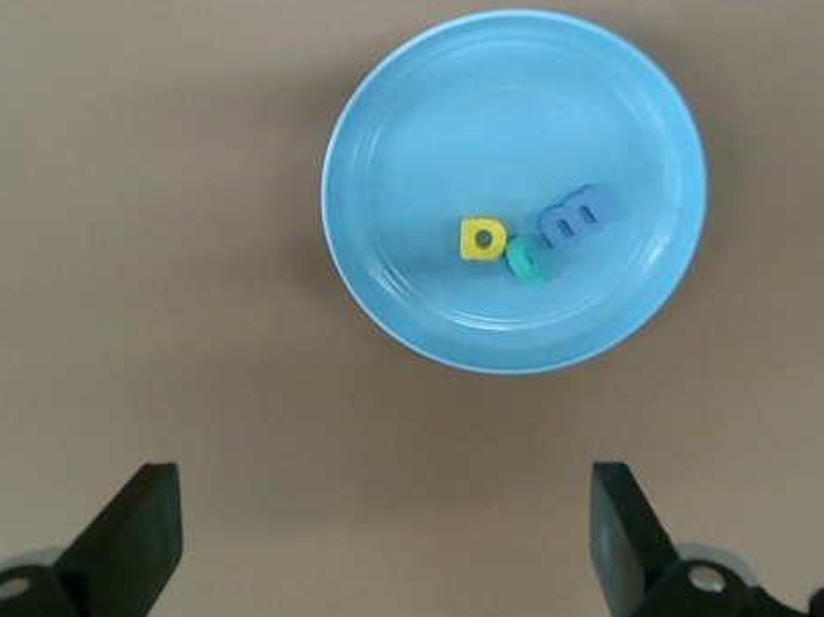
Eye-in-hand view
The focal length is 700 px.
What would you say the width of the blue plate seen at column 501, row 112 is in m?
approx. 0.196m
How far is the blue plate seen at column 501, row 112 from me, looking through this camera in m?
approx. 0.363m
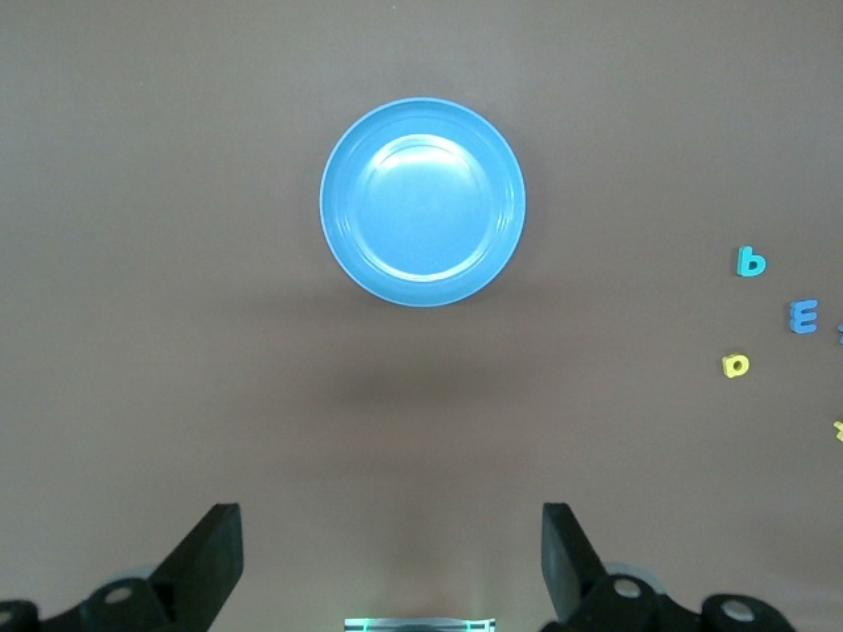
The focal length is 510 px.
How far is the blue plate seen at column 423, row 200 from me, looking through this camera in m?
approx. 0.506m
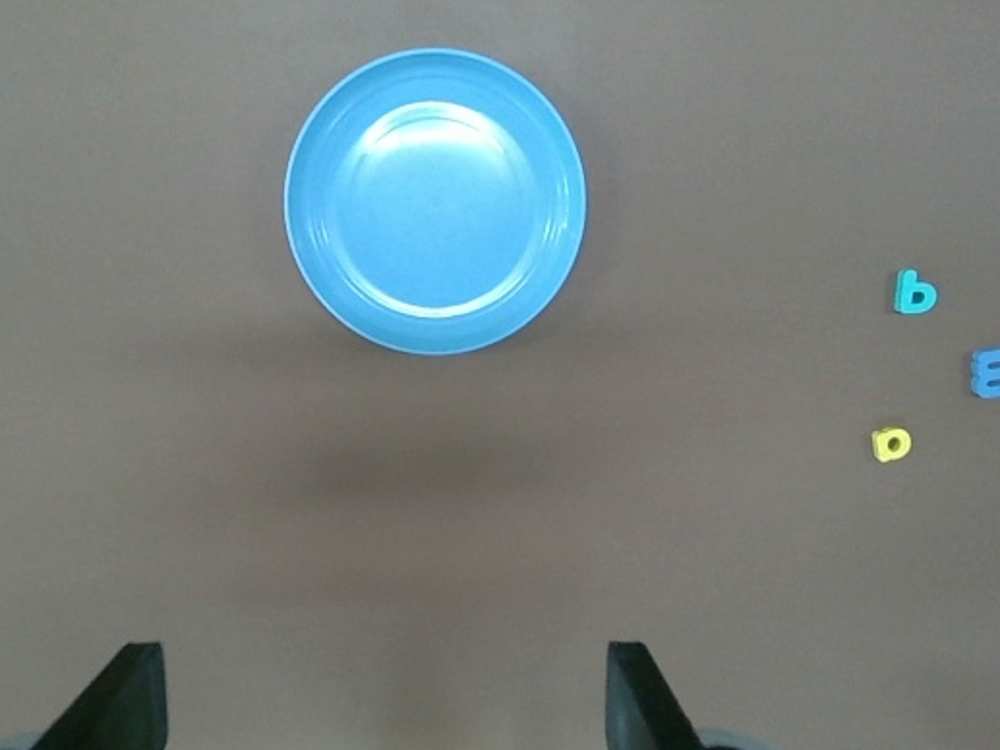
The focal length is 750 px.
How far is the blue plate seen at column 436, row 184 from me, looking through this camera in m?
approx. 0.505m
